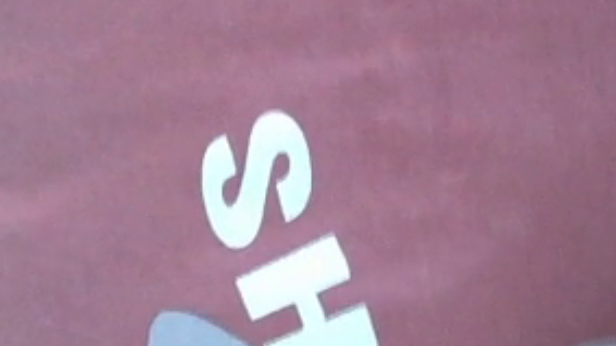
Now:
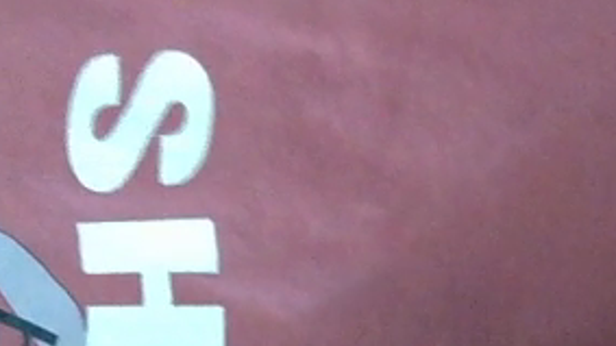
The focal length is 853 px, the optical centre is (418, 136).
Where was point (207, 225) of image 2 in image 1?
[331, 240]
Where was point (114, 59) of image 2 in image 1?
[224, 139]
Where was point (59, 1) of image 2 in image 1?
[172, 111]
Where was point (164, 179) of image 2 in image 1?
[287, 217]
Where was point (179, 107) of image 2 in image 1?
[282, 156]
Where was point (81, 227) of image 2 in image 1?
[239, 282]
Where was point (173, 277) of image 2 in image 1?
[319, 296]
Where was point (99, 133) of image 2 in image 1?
[229, 201]
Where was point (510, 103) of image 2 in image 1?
[529, 45]
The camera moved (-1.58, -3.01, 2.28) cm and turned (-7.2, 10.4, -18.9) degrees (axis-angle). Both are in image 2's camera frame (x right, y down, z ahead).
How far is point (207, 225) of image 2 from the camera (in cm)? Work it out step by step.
Match in image 1: (331, 240)
Lens distortion: small
Corrected for the turn = (331, 240) rotated by (7.2, -10.4, 18.9) degrees = (161, 75)
Parallax in y = 75 - 225 = -150 px
Pixels from centre = 75 - 136 = -61 px
Depth = (focal length * move down - pixels from centre * move ahead) / parallax = (853 * (-3.01) - (-61) * 2.28) / (-150) = (-2567.53 - (-139.08)) / (-150) = -2428.45 / (-150) = 16.2 cm
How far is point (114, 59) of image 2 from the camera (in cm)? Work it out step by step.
Match in image 1: (224, 139)
Lens distortion: small
Corrected for the turn = (224, 139) rotated by (7.2, -10.4, 18.9) degrees = (80, -65)
Parallax in y = -65 - 59 = -124 px
Pixels from centre = -65 - 136 = -201 px
Depth = (focal length * move down - pixels from centre * move ahead) / parallax = (853 * (-3.01) - (-201) * 2.28) / (-124) = (-2567.53 - (-458.28)) / (-124) = -2109.25 / (-124) = 17.0 cm
